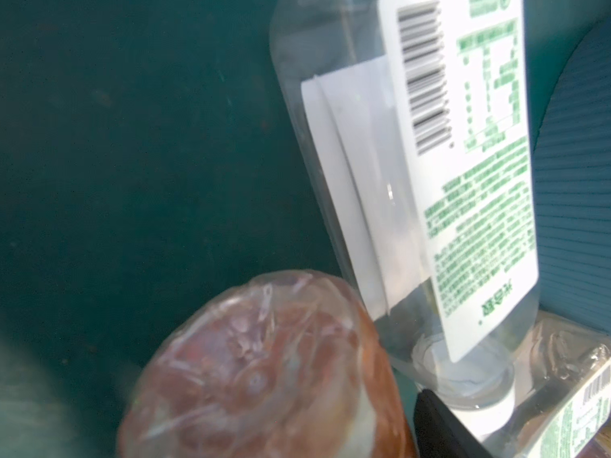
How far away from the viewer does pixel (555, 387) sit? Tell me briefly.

Close to 142 millimetres.

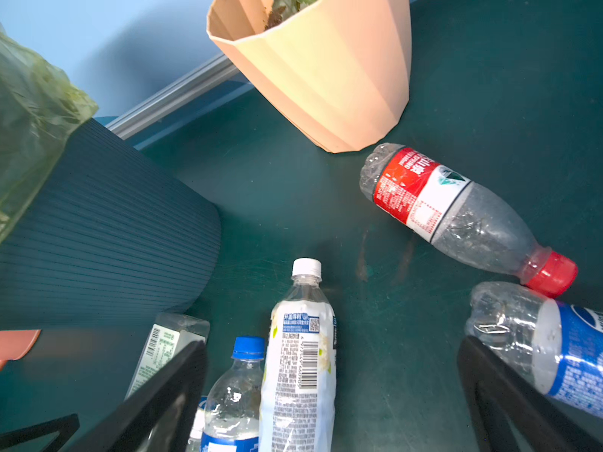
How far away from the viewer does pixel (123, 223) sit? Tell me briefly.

Close to 277 millimetres.

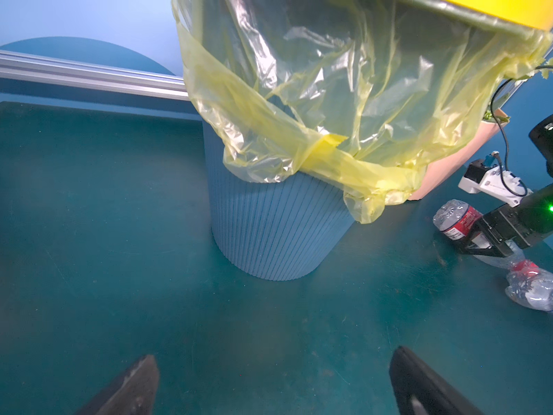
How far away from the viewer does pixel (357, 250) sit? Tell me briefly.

Close to 394 millimetres.

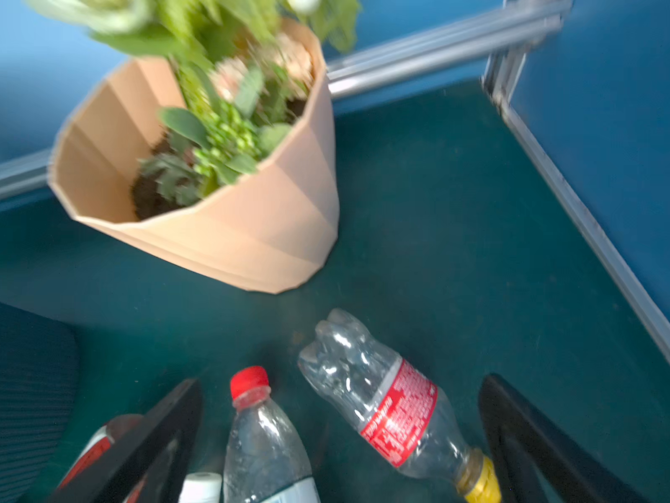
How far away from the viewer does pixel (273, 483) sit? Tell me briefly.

Close to 196 millimetres.

